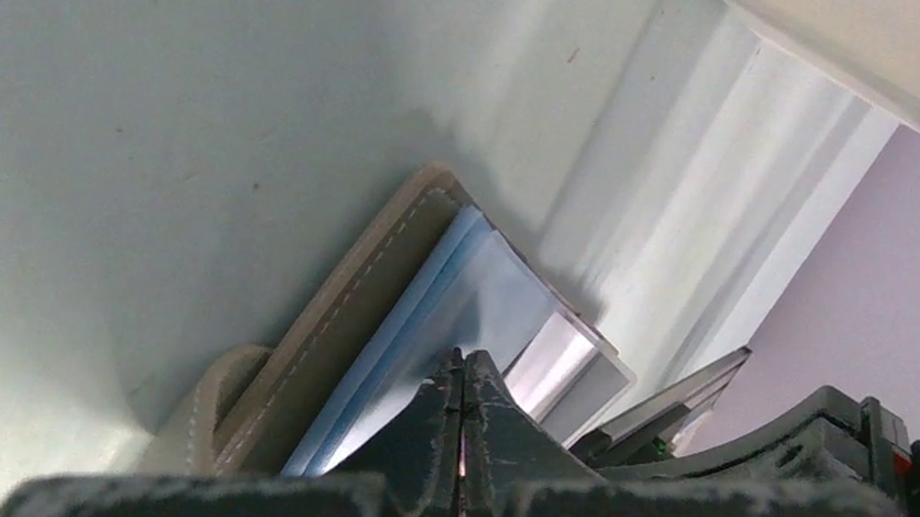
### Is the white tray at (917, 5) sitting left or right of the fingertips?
right

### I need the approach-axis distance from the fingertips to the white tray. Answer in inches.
~0.6 inches

